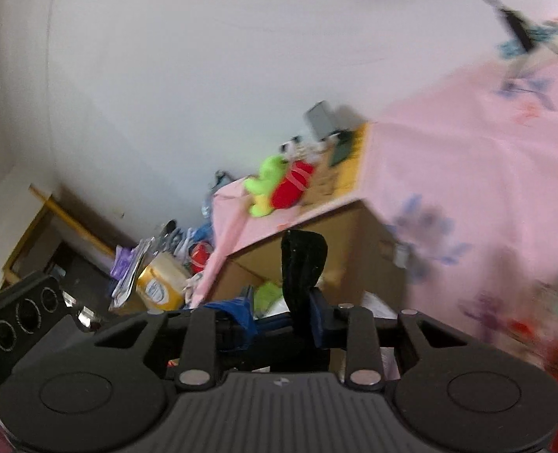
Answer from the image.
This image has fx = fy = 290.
1. Tell me the distance from the viewpoint to point (285,202). Give it in centimetres. Leave out the unit.
75.5
2. distance camera point (492,25)
Give it in centimetres. Leave out the unit.
34.2
3. What's the distance to point (116,153) from the camera position in centimetres? Leave out the unit.
114.3
4. depth of the black strap at (302,268)
Give it in centimetres. Leave out the unit.
13.8
5. which is nearer, point (497,307) or point (260,124)
point (497,307)
6. If I drew a straight line from point (285,202) to point (116,153), how long would it be in centimetres? Leave out the unit.
88.4
7. How far is point (431,355) from where the picture was taken in centimetres? Leave out the unit.
6.5
